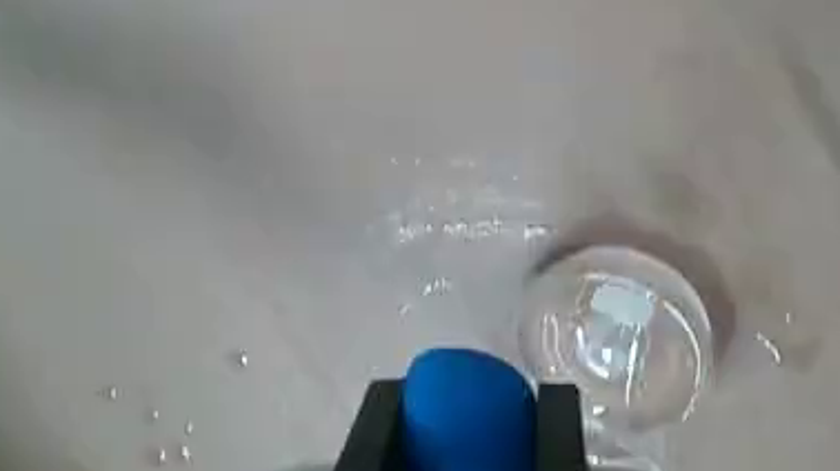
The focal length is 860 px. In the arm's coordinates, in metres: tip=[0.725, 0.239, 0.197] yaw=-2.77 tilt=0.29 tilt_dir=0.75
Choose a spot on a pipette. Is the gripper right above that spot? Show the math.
Pipette: at (463, 458)
Going straight down, the gripper lands at: (478, 423)
Error right in the picture ≈ 0.006 m
Error up in the picture ≈ 0.010 m (measured in the arm's xy plane; from this camera angle, the point appears below the landing spot)
Picture right, in the arm's axes = (cos(yaw), sin(yaw)) = (cos(-2.77), sin(-2.77)) = (-0.932, -0.363)
Picture up, in the arm's axes = (-sin(yaw), cos(yaw)) = (0.363, -0.932)
Move = error right × picture right + error up × picture up = 0.006 × (-0.932, -0.363) + 0.010 × (0.363, -0.932) = (-0.002, -0.011) m
Goal = tip + move = (0.725, 0.239) + (-0.002, -0.011) = (0.723, 0.228) m
Distance to move = √((-0.002)² + (-0.011)²) = 0.011 m
Lined up (within 0.02 m)? 0.011 < 0.02, so yes
